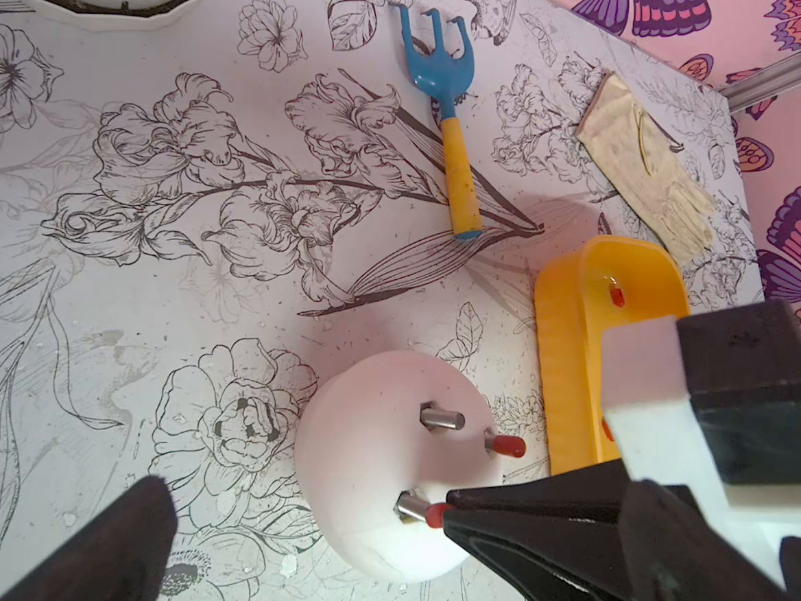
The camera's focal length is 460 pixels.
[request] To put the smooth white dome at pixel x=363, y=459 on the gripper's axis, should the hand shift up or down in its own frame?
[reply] down
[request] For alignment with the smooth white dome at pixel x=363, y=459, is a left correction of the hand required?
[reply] yes
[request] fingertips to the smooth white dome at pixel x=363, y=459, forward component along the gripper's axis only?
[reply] 0.098 meters
